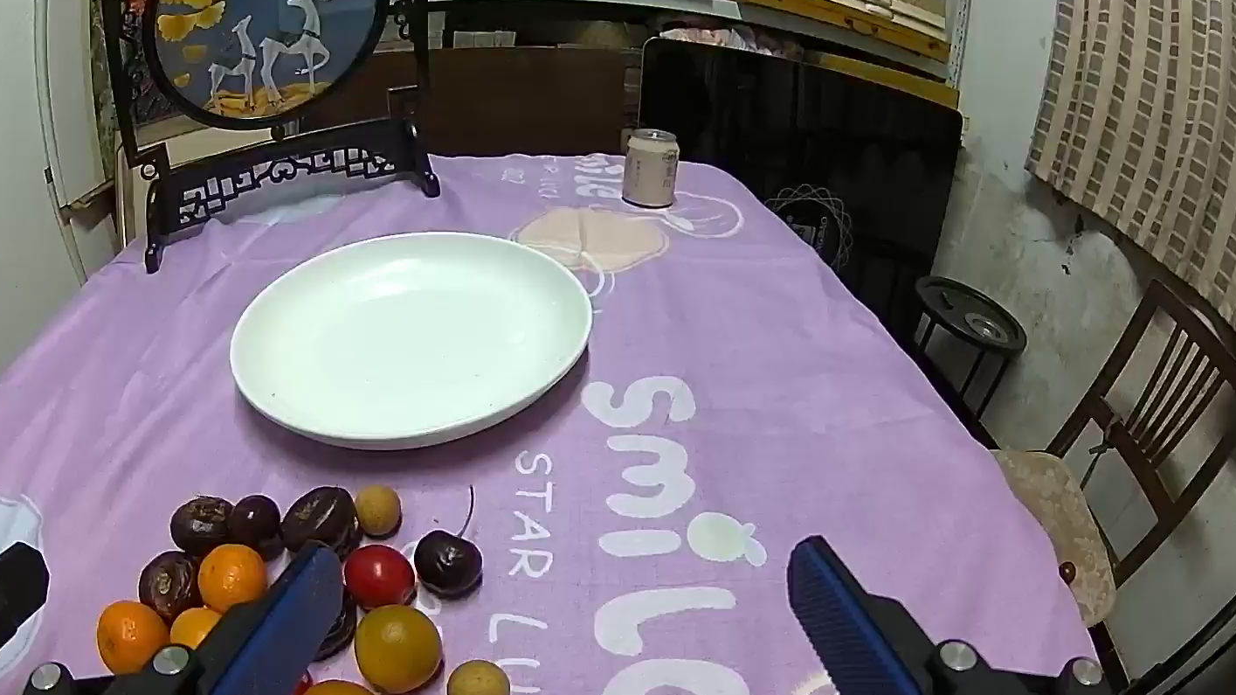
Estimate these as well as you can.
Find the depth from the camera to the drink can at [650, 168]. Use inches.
23.5 in.
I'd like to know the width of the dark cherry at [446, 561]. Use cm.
3.3 cm.
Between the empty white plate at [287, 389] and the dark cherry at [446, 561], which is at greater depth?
The empty white plate.
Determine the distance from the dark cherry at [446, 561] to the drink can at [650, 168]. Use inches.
20.7 in.
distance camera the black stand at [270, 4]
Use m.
0.432 m.
